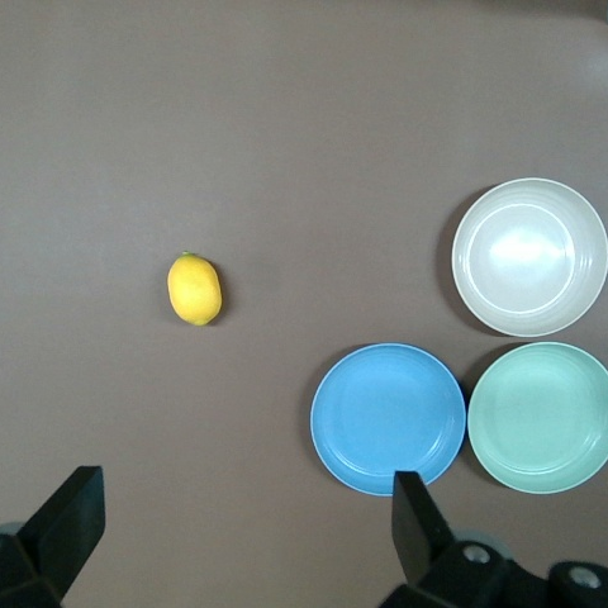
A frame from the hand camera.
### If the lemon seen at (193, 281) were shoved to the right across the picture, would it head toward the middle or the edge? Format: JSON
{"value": "the middle"}

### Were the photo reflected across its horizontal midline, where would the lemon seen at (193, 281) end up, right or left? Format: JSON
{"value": "left"}

